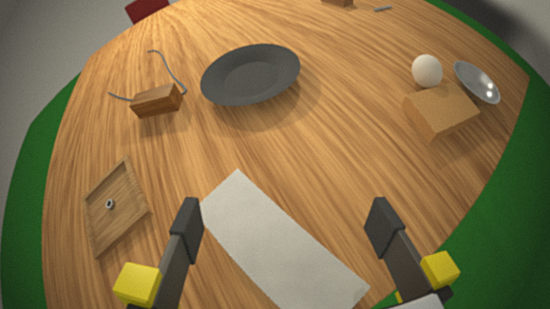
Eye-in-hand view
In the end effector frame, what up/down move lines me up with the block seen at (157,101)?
A correction of 3 cm up.
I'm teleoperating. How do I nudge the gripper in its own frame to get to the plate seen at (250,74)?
3 cm left, 6 cm up and 23 cm forward, relative to the hand.
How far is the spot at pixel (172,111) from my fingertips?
I estimate 25 cm.
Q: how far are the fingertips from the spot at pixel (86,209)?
About 29 cm from the spot at pixel (86,209).
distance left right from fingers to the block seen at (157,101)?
Maybe 17 cm left.
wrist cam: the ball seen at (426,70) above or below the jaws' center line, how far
I'd say 9 cm up.
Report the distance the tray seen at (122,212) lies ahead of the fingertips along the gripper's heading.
8 cm along the approach axis.
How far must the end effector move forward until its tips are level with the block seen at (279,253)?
1 cm more.
